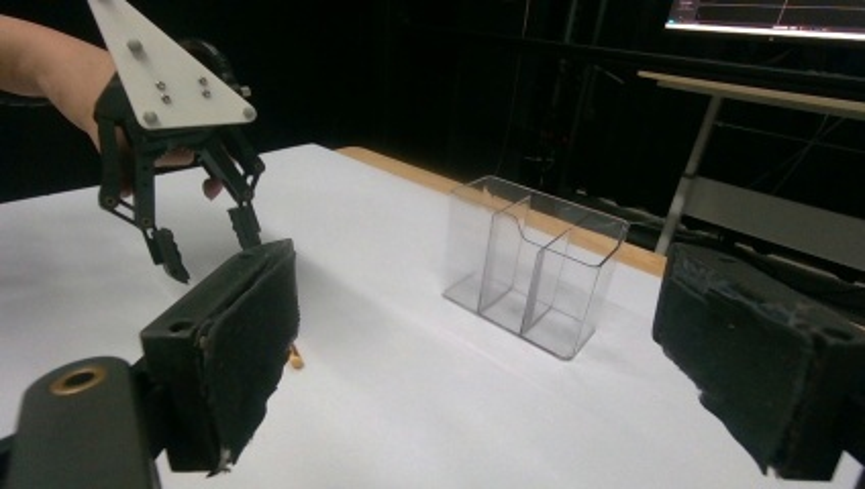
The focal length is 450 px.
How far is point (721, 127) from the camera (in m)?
1.751
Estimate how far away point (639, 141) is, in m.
2.094
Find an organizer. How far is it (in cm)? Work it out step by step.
Pixel: (533, 245)
Endpoints: (450, 241), (605, 293)
Apparent size = sqrt((605 - 450)^2 + (293 - 241)^2) = 163 px
True size ≈ 12.8 cm
Depth = focal length * true size / apparent size = 450 * 12.8 / 163 = 35.3 cm
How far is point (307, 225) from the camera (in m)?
0.506
